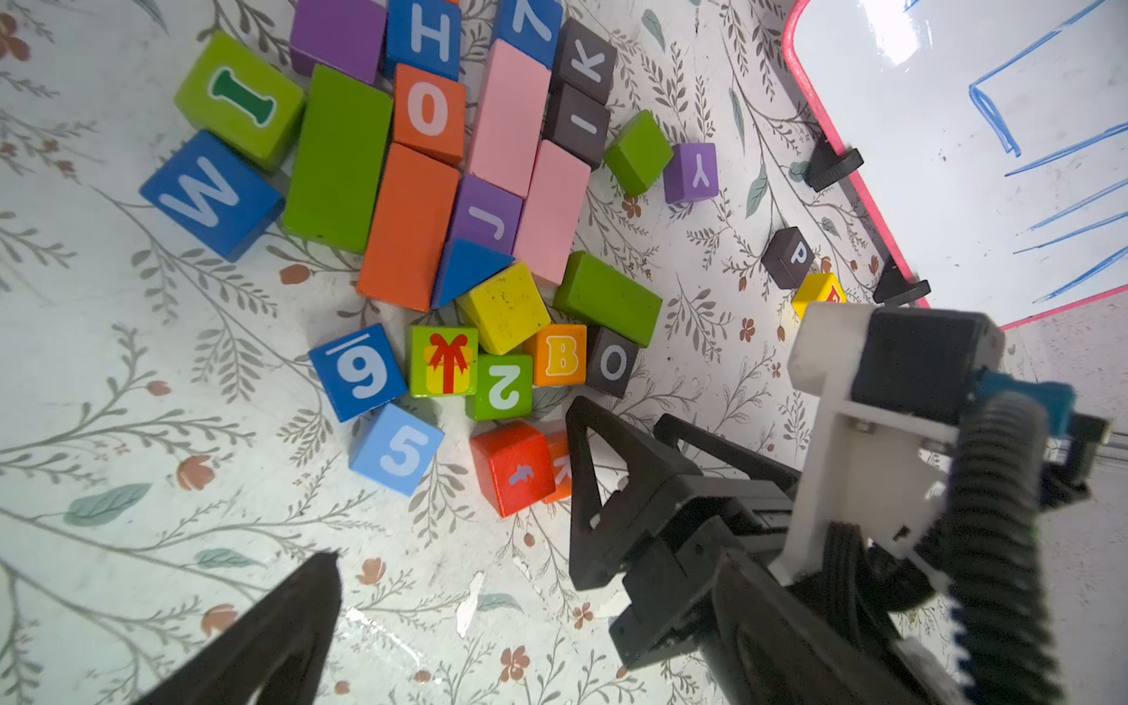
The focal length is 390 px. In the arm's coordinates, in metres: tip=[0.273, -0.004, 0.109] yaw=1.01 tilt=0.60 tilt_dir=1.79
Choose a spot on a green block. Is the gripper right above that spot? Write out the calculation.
Green block: at (237, 98)
Going straight down, the gripper lands at: (440, 447)
Gap right in the image ≈ -0.070 m
Gap up in the image ≈ 0.128 m
Image right, in the arm's axes = (cos(yaw), sin(yaw)) = (cos(1.01), sin(1.01)) = (0.532, 0.847)
Image up, in the arm's axes = (-sin(yaw), cos(yaw)) = (-0.847, 0.532)
Move = gap right × image right + gap up × image up = -0.070 × (0.532, 0.847) + 0.128 × (-0.847, 0.532) = (-0.146, 0.009) m
New position = tip + move = (0.273, -0.004) + (-0.146, 0.009) = (0.127, 0.005) m
Length of the move = √((-0.146)² + 0.009²) = 0.146 m
Lined up (within 0.02 m)? 0.146 ≥ 0.02, so no
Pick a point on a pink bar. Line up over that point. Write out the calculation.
Pink bar: at (558, 189)
Going straight down, the gripper lands at: (440, 447)
Gap right in the image ≈ 0.056 m
Gap up in the image ≈ 0.119 m
Image right, in the arm's axes = (cos(yaw), sin(yaw)) = (cos(1.01), sin(1.01)) = (0.532, 0.847)
Image up, in the arm's axes = (-sin(yaw), cos(yaw)) = (-0.847, 0.532)
Move = gap right × image right + gap up × image up = 0.056 × (0.532, 0.847) + 0.119 × (-0.847, 0.532) = (-0.071, 0.111) m
New position = tip + move = (0.273, -0.004) + (-0.071, 0.111) = (0.202, 0.107) m
Length of the move = √((-0.071)² + 0.111²) = 0.132 m
Lined up to begin with (within 0.02 m)? 0.132 ≥ 0.02, so no
